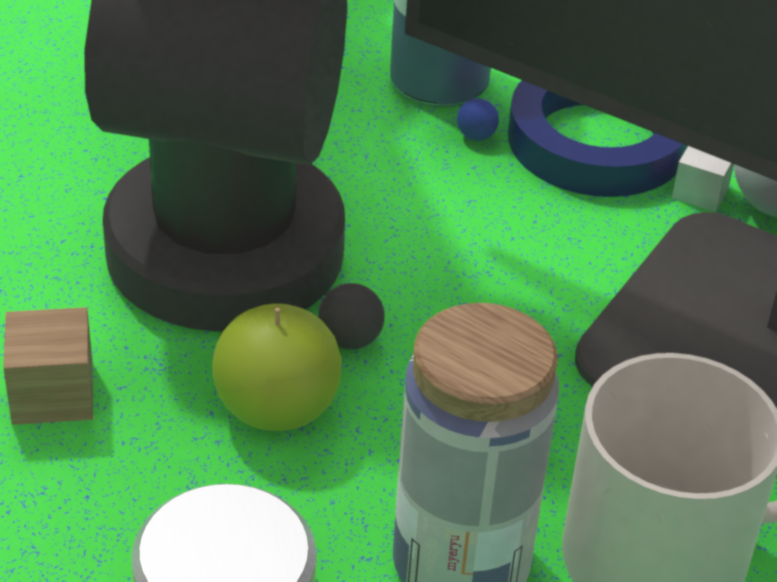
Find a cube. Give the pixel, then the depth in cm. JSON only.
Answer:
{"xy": [702, 179], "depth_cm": 103.6}

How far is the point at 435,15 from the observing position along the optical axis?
948mm

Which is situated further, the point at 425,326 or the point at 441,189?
the point at 441,189

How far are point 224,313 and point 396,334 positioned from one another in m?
0.096

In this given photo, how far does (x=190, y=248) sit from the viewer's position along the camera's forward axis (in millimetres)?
946

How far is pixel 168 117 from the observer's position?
34.34 inches

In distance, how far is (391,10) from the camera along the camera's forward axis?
3.918 ft

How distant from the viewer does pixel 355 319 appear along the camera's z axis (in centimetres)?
91.8

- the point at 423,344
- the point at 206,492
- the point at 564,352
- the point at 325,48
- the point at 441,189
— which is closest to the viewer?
the point at 423,344

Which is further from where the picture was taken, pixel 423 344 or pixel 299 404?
pixel 299 404

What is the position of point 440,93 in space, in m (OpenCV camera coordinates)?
(0.033, -0.127, 1.101)

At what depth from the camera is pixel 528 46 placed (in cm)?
92.4

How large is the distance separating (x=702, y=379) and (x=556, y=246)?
0.698ft

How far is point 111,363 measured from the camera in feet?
3.040

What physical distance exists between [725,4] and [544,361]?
0.735ft

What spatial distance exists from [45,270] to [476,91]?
308mm

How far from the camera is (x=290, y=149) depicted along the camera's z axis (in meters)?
0.874

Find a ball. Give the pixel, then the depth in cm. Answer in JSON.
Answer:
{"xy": [352, 315], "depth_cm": 91.8}

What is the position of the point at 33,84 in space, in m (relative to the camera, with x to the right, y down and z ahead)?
(-0.230, -0.134, 1.111)
